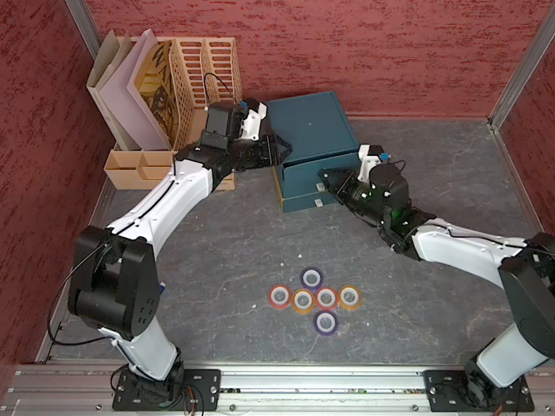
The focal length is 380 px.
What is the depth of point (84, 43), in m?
1.018
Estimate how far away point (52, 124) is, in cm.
88.2
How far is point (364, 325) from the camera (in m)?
0.839
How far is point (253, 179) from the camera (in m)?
1.085
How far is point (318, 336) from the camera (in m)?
0.825
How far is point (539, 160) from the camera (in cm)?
106.4
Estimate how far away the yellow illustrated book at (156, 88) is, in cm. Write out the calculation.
Endpoints: (152, 46), (160, 131)
True span ≈ 22.4 cm
Span in the image = √((160 - 152)² + (131 - 46)²) = 85 px
Depth = focal length × true span / span in the image = 380 × 22.4 / 85 = 100.1 cm
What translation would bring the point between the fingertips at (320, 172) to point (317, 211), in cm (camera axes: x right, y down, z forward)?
0.0, 11.0, 14.0
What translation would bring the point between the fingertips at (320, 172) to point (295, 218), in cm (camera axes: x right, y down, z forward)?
-5.8, 12.5, 13.0
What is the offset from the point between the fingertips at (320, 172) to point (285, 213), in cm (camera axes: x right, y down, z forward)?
-8.5, 11.3, 13.2
